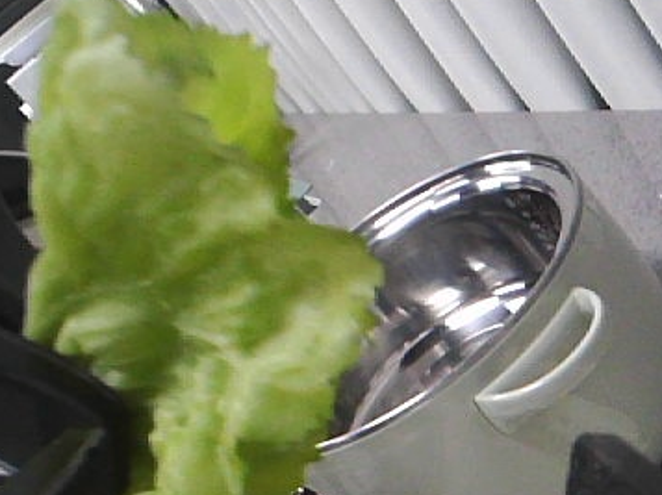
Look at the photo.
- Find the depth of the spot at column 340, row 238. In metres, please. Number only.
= 0.137
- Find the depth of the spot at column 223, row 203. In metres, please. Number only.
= 0.138
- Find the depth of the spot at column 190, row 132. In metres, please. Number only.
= 0.137
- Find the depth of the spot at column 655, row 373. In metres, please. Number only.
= 0.435
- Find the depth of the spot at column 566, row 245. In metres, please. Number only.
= 0.436
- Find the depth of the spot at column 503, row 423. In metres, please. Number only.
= 0.401
